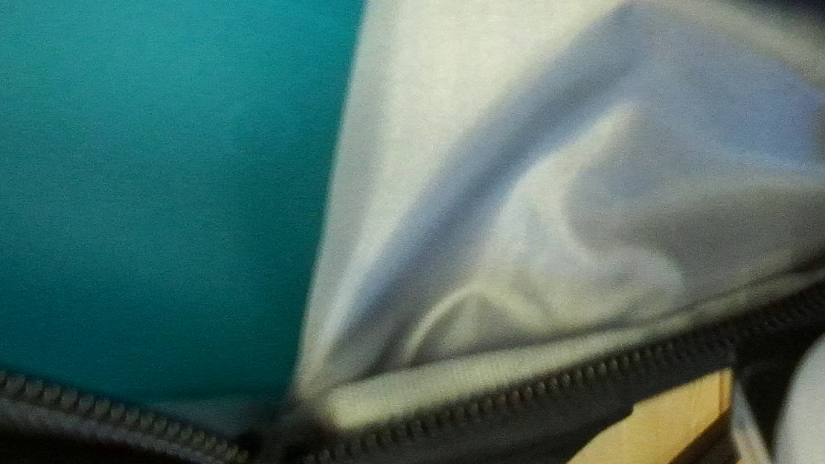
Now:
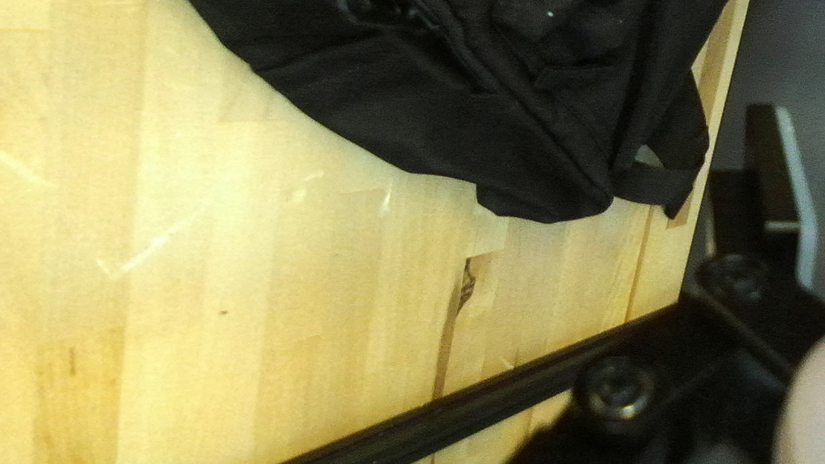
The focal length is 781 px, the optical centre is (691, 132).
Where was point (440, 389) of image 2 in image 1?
out of view
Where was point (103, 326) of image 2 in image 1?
out of view
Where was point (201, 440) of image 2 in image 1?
out of view
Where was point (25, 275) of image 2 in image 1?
out of view
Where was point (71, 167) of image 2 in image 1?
out of view
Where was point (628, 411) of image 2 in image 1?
on the gripper
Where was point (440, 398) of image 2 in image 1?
out of view
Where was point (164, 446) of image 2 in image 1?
out of view
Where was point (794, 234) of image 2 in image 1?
on the gripper
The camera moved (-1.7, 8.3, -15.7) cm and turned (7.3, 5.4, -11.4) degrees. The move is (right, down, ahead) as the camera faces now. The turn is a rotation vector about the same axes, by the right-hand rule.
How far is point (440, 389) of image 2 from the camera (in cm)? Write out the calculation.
Same point in image 1: out of view, so can't triangulate
Estimated depth ≈ 47.1 cm
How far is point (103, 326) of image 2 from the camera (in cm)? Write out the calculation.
Same point in image 1: out of view, so can't triangulate
Estimated depth ≈ 30.7 cm
